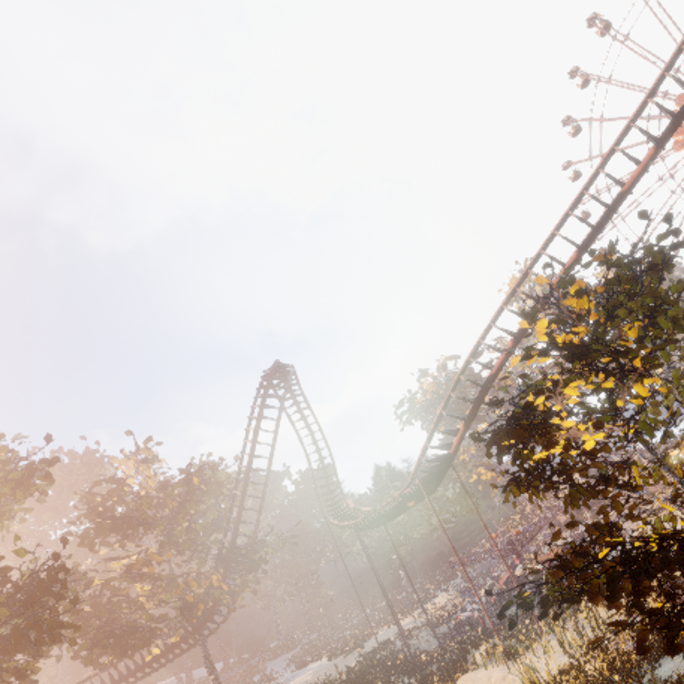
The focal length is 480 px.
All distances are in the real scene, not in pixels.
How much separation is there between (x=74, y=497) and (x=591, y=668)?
80156 mm

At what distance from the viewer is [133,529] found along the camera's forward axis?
1323 inches

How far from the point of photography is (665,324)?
5.92 metres

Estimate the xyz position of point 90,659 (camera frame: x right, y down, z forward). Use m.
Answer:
(-15.97, 20.65, 31.87)

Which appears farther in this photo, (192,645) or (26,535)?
(26,535)

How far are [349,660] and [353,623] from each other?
1238 inches

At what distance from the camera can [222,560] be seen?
109ft

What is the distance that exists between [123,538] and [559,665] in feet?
91.1

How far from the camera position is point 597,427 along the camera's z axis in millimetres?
6544

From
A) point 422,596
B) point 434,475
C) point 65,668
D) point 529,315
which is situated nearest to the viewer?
point 529,315

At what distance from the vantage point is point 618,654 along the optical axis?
13.8m

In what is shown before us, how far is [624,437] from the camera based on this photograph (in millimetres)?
6398

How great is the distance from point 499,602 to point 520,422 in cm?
3141

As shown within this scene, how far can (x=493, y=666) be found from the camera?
20.3 metres

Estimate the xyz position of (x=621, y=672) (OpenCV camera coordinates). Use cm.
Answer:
(817, 965, 1271)

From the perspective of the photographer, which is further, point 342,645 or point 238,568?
point 342,645

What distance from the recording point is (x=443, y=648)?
94.2 ft

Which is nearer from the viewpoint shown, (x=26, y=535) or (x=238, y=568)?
(x=238, y=568)

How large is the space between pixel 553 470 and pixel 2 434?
2156 centimetres

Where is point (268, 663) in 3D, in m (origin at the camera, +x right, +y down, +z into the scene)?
(-11.33, 52.27, 76.58)

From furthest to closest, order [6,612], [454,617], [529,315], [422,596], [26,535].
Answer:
[26,535]
[422,596]
[454,617]
[6,612]
[529,315]

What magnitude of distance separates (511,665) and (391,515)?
12606 mm

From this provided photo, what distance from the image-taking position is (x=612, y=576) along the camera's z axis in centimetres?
463
